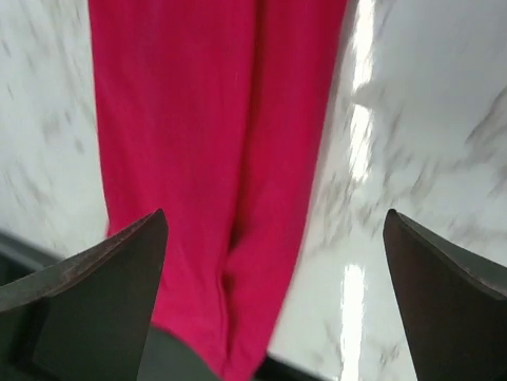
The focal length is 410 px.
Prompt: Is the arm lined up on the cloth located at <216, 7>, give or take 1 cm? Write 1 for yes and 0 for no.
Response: 0

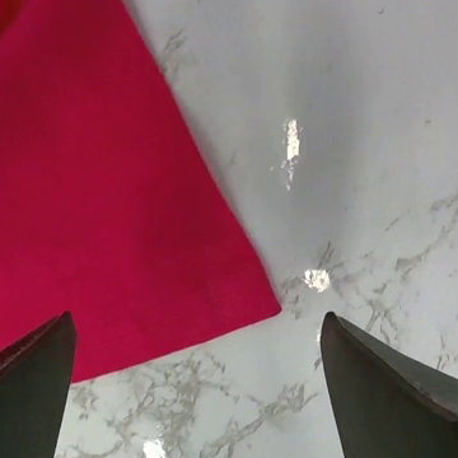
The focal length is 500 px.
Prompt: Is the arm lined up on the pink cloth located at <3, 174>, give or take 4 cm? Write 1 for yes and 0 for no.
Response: 0

